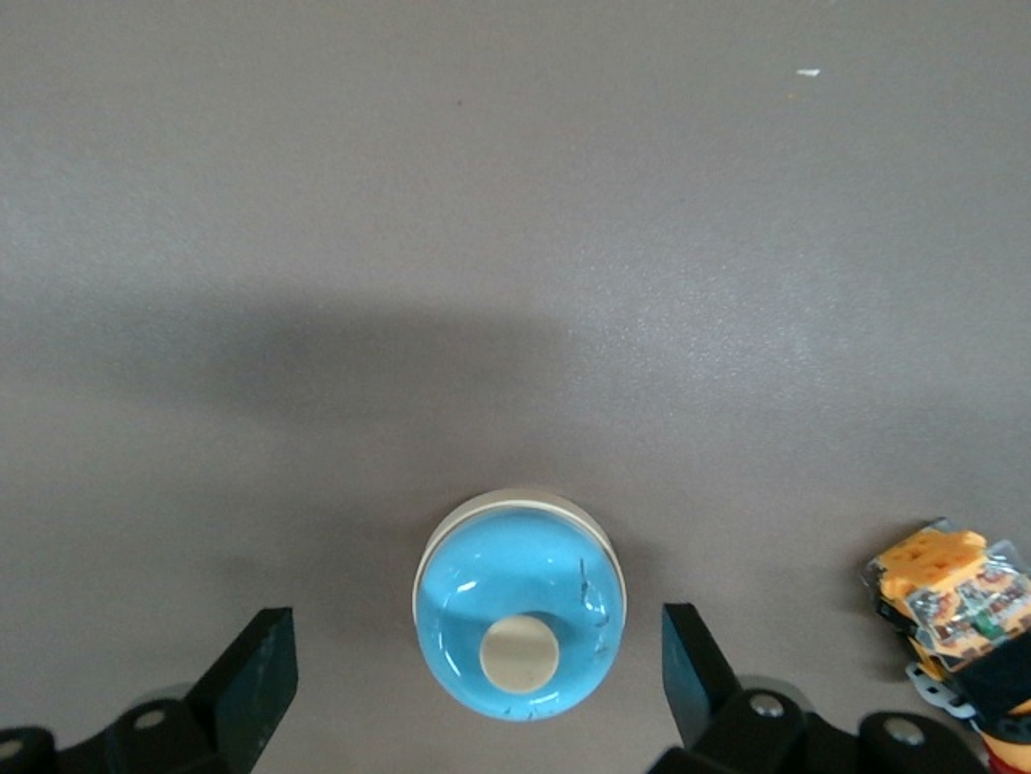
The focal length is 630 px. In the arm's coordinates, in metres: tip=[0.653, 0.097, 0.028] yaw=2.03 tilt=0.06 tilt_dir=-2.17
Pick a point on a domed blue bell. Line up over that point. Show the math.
Domed blue bell: at (516, 607)
Where the gripper would land: (478, 616)
Error right in the picture: about 0.010 m
Error up in the picture: about 0.005 m
Picture right, in the arm's axes = (cos(yaw), sin(yaw)) = (cos(2.03), sin(2.03)) = (-0.443, 0.896)
Picture up, in the arm's axes = (-sin(yaw), cos(yaw)) = (-0.896, -0.443)
Move = error right * picture right + error up * picture up = 0.010 * (-0.443, 0.896) + 0.005 * (-0.896, -0.443) = (-0.009, 0.007) m
Goal = tip + move = (0.653, 0.097) + (-0.009, 0.007) = (0.644, 0.104) m
Length of the move = sqrt((-0.009)^2 + 0.007^2) = 0.011 m
Lined up to begin with (within 0.02 m)? 0.011 < 0.02, so yes
